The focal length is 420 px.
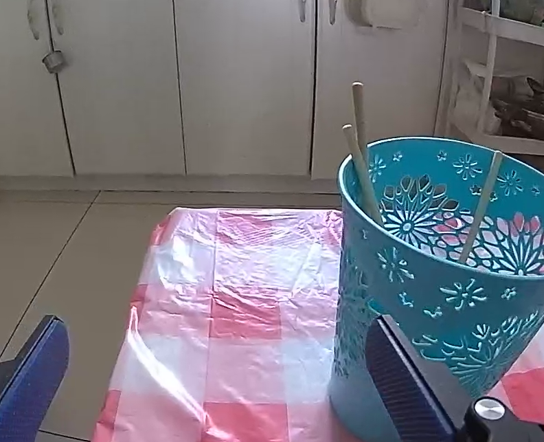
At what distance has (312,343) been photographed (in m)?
0.309

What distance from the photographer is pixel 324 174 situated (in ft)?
4.156

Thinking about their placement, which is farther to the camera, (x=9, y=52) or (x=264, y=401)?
(x=9, y=52)

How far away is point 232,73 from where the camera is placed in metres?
1.090

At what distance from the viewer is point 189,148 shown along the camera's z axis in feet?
4.003

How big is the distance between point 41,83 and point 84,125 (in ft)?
0.618

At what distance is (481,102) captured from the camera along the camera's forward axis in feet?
2.947

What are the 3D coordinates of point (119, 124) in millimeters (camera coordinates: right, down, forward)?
(-446, -286, 1165)

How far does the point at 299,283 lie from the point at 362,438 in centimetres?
15.4

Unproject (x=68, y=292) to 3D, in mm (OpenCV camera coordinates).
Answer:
(-486, 177, 926)

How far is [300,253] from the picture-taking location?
1.304ft

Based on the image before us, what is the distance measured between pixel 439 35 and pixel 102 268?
1.093m

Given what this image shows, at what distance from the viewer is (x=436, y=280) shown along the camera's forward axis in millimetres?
150

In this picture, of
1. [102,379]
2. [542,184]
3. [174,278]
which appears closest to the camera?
[542,184]

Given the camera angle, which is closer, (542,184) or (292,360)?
(542,184)

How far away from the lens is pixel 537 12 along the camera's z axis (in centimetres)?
73.6

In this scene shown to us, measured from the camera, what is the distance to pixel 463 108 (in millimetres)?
972

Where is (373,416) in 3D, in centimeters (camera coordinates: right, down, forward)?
(6.1, 11.2, 22.2)

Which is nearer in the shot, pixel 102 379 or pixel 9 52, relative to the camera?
pixel 102 379

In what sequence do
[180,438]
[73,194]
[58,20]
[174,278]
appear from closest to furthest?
[180,438], [174,278], [58,20], [73,194]

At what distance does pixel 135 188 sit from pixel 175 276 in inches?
39.79

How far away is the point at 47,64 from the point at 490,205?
1175mm

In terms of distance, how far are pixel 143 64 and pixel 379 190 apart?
3.305ft
